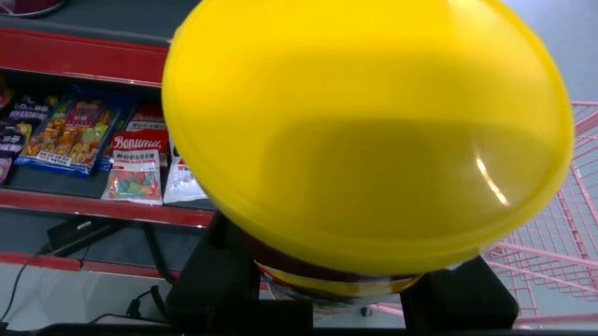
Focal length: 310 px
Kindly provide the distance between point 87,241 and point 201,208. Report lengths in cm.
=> 58.3 cm
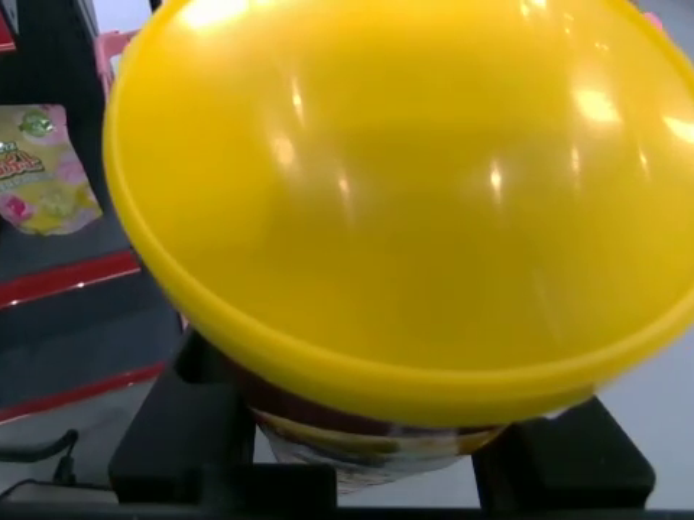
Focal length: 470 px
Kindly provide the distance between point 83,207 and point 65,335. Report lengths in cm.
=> 47.6 cm
